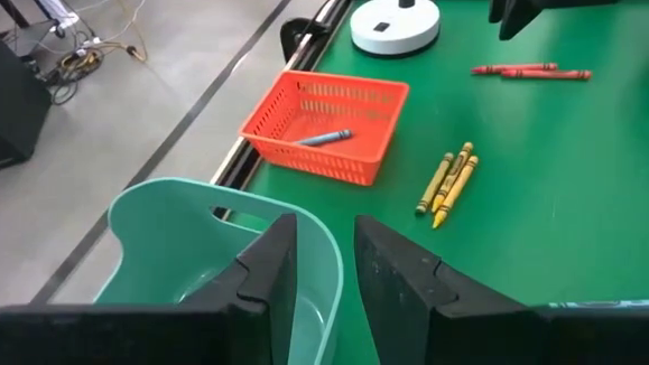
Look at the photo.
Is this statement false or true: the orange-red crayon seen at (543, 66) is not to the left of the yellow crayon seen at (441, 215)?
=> True
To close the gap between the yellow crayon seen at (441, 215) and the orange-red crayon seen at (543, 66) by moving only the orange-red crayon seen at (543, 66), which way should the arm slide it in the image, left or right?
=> Left
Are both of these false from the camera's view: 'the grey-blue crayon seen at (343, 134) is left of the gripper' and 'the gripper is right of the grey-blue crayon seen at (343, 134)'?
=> Yes
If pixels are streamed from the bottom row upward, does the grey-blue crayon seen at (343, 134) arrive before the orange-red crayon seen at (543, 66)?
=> Yes
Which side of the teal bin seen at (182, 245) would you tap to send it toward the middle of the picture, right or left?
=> Left
